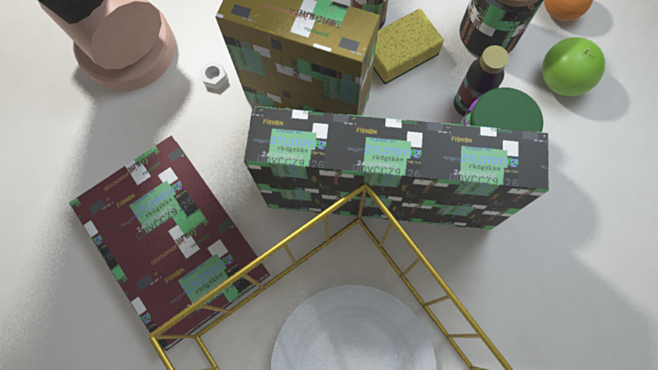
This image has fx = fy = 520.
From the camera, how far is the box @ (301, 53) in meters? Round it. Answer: 0.55 m
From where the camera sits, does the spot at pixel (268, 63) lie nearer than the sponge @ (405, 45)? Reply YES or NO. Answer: YES
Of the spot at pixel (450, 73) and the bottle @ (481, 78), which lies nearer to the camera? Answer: the bottle @ (481, 78)
